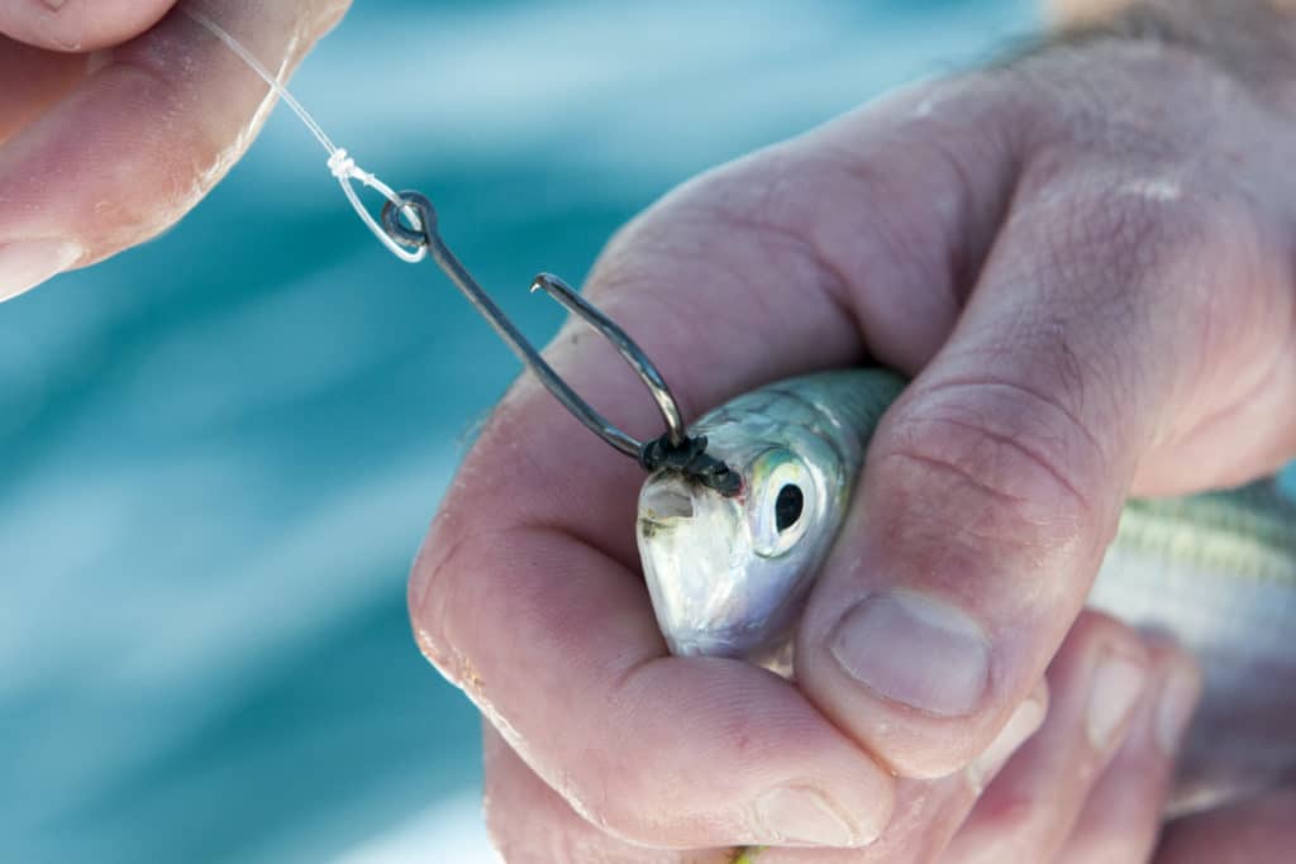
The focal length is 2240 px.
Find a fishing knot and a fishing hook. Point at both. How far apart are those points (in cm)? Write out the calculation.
Fishing knot: pixel (691, 463), depth ≈ 22.9 cm
Fishing hook: pixel (627, 347), depth ≈ 23.3 cm
Gap in the image plane ≈ 1.4 cm
Depth gap = 23.3 - 22.9 = 0.4 cm
Total distance = sqrt(gap in the image plane^2 + depth gap^2) = sqrt(1.4^2 + 0.4^2) = 1.5 cm
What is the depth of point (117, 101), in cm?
24.9
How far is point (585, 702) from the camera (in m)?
0.244
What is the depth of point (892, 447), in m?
0.255
